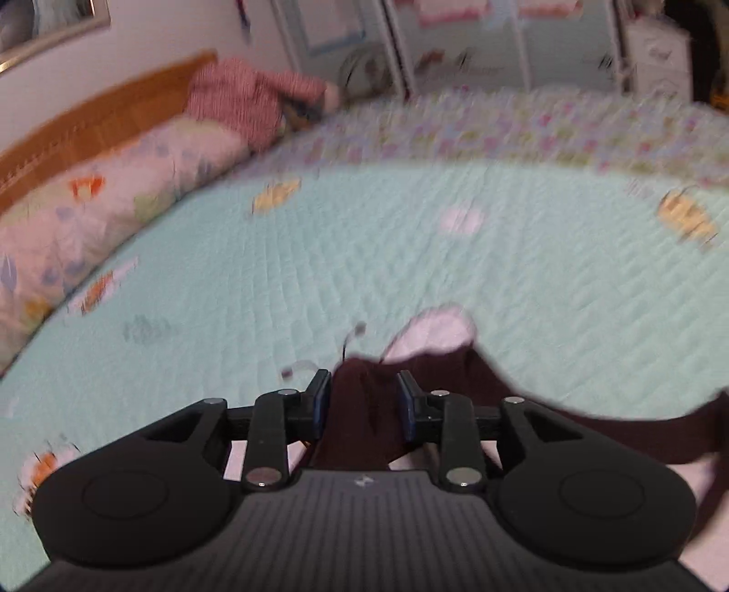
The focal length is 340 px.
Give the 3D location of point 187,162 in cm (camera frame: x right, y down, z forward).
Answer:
(-46.1, -34.5, 73.6)

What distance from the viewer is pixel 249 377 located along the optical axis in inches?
9.12

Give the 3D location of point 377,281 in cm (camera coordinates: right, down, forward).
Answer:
(0.8, -1.4, 28.7)

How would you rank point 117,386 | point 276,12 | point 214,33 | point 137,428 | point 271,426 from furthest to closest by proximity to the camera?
point 276,12, point 214,33, point 117,386, point 137,428, point 271,426

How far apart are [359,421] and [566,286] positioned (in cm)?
18.0

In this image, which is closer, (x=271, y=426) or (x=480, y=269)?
(x=271, y=426)

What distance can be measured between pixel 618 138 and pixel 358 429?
0.667 meters

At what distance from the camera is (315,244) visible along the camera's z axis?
1.224ft

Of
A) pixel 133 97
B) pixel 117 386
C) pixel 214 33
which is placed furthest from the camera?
pixel 214 33

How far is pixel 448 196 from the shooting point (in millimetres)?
390

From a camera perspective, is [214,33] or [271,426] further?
[214,33]

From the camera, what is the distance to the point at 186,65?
112.2cm

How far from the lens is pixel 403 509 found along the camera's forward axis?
51 mm

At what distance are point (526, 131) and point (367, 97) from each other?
1.644 m

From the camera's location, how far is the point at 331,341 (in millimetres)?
242

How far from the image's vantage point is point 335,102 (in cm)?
114.2

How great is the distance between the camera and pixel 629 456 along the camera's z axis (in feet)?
0.165

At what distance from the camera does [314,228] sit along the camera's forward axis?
40.8 cm

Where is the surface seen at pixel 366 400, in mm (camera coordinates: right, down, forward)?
(-1, 47, 151)

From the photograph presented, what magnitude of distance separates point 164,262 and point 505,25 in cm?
189.8

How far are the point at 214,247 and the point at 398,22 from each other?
184.7 cm

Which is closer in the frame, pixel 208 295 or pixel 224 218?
pixel 208 295

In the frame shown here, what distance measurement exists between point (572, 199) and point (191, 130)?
971 millimetres
